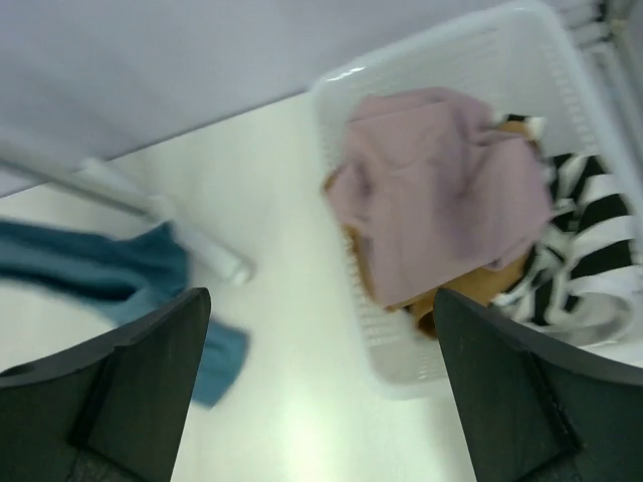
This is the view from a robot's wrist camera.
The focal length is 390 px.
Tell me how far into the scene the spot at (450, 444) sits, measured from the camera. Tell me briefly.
The z-distance from the camera to the spot at (450, 444) is 41.7 cm.

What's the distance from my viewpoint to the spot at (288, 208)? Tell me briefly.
The distance between the lens and the spot at (288, 208) is 53.9 cm.

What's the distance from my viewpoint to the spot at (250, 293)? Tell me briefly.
The spot at (250, 293) lies at roughly 52.8 cm from the camera.

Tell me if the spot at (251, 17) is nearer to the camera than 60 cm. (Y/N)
Y.

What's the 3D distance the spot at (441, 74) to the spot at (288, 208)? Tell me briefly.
The spot at (441, 74) and the spot at (288, 208) sit about 25.1 cm from each other.

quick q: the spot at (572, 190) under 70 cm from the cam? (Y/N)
Y.

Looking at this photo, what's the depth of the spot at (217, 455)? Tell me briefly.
The distance between the lens and the spot at (217, 455) is 49.4 cm.

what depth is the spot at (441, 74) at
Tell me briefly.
The z-distance from the camera to the spot at (441, 74) is 45.6 cm.

